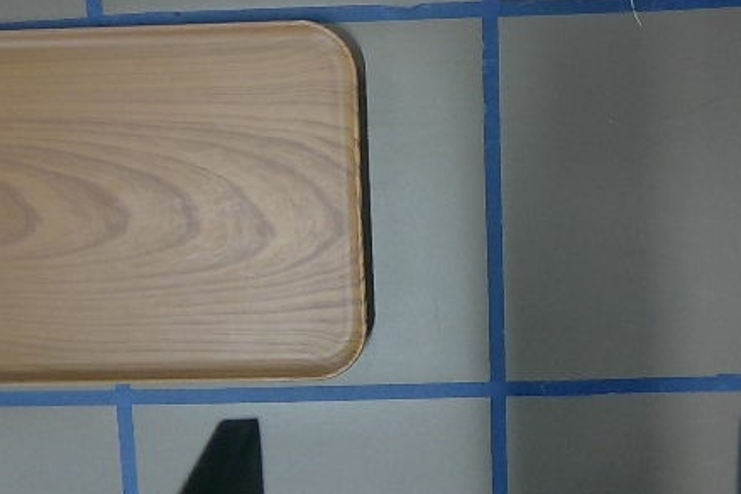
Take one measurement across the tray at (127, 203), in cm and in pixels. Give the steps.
Physical size ≈ 22.6 cm
Opposite edges: (124, 28), (128, 380)
Apparent size = √((128 - 124)² + (380 - 28)²) = 352 px
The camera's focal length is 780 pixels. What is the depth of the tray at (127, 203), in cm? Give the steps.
Depth = focal length · physical size / apparent size = 780 · 22.6 / 352 = 50.1 cm
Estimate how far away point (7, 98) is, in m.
0.491
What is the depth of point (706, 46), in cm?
47.7
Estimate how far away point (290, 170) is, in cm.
49.1
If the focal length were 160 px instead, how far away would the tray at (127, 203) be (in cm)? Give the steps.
Depth = focal length · physical size / apparent size = 160 · 22.6 / 352 = 10.3 cm
